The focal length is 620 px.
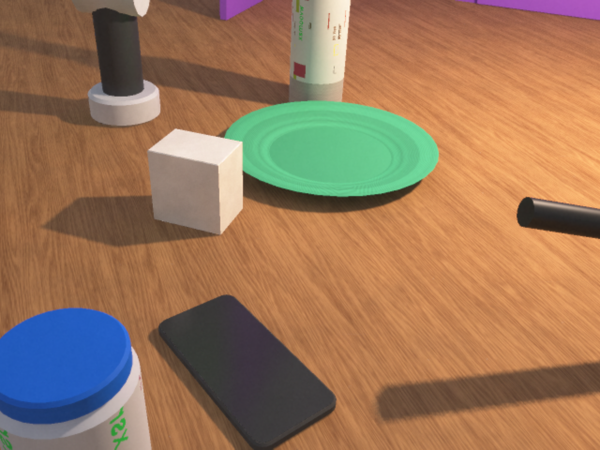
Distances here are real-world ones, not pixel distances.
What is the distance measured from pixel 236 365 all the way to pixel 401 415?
121 millimetres

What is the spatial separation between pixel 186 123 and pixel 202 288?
343 mm

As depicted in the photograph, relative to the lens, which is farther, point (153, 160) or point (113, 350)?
point (153, 160)

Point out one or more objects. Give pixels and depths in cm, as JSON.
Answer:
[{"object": "box", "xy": [196, 180], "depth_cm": 57.4}, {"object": "jar", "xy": [67, 384], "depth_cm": 30.0}, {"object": "plate", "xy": [333, 148], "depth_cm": 75.8}, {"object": "phone", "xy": [247, 371], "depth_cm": 44.3}]

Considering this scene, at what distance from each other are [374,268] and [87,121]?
0.45 meters

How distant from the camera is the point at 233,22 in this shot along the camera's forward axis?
1.22 m

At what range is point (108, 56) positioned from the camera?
0.76m

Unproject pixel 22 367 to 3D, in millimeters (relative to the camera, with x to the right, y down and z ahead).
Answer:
(-138, 71, 308)

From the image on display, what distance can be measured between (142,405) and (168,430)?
7.5 centimetres

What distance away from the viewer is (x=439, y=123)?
2.776 feet

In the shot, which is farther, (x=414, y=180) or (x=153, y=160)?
(x=414, y=180)

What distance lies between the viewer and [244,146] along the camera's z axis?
0.73 meters

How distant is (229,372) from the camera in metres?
0.44

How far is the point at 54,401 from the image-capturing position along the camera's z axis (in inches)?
11.47

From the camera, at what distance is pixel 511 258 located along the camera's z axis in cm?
58.8

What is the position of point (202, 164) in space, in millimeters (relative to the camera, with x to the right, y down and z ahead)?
(-89, -55, 562)

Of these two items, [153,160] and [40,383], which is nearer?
[40,383]

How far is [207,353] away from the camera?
0.46 meters
